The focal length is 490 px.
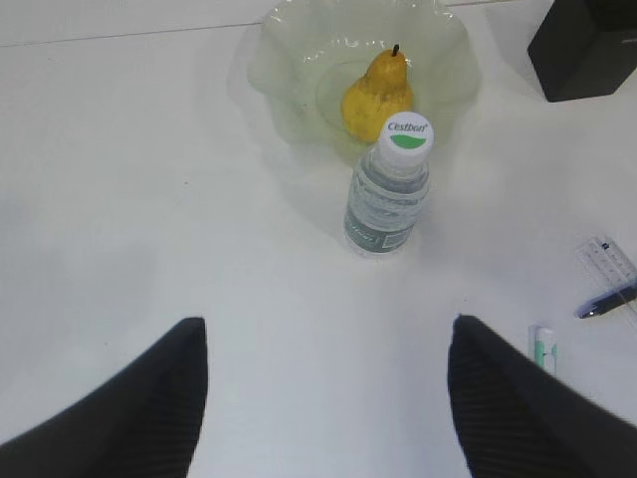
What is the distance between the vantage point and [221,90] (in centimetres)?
51.9

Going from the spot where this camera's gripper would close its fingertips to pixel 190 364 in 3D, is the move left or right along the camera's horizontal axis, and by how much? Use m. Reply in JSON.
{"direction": "left", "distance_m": 0.030}

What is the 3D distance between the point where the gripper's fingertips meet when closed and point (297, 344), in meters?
0.310

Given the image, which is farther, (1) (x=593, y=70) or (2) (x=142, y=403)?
(1) (x=593, y=70)

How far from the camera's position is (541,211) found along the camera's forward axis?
467 millimetres

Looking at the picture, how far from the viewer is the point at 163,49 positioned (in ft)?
1.765

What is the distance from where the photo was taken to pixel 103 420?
0.248ft

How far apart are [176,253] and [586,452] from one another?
1.379 feet

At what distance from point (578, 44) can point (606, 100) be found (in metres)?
0.097

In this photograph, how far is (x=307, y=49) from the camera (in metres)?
0.518

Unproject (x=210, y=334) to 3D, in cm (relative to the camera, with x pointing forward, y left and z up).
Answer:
(42.5, 9.4, -9.6)

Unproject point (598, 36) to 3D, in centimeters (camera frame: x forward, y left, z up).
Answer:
(42.3, -24.0, 16.0)

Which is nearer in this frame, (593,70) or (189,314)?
(189,314)

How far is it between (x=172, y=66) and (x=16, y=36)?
7.12 inches

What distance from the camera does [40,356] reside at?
1.373 feet

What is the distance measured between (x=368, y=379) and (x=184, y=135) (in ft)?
0.971

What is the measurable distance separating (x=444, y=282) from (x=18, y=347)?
0.373m

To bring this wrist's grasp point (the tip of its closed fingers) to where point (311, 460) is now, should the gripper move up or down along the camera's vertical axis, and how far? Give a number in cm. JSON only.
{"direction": "down", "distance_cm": 15.5}

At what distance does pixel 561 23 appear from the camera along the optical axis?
467 mm

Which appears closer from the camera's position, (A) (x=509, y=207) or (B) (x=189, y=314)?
(B) (x=189, y=314)

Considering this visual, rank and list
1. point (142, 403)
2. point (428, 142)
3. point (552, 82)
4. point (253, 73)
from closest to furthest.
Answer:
point (142, 403) → point (428, 142) → point (253, 73) → point (552, 82)

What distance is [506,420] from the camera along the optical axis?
8.8 centimetres

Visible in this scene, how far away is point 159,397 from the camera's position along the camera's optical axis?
89 mm

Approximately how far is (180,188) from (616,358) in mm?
417

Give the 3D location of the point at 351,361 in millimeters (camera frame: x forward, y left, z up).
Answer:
(415, -28, -118)

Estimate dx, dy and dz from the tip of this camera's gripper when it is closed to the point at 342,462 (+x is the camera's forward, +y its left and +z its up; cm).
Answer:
(26.7, -1.6, -15.7)

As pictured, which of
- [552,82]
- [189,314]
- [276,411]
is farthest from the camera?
[552,82]
